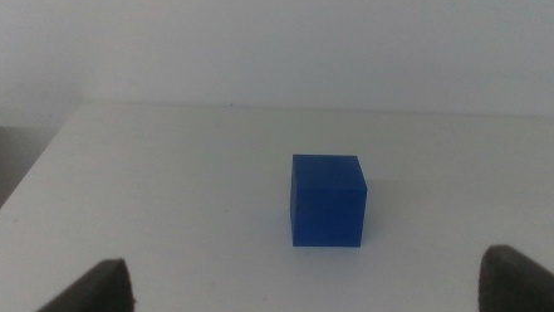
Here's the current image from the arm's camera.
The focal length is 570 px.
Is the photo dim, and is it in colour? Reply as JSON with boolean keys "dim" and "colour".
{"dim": true, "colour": true}
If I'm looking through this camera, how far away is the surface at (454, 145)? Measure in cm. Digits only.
57
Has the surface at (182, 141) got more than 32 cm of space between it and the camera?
Yes.
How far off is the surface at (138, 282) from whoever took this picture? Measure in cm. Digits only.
37
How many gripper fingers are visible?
Two
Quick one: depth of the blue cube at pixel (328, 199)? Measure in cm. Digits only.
39
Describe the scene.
A single blue cube sits on a plain, pale surface in front of a light wall. Two dark, blurry gripper fingers show at the bottom left and bottom right. The rest of the surface is empty.
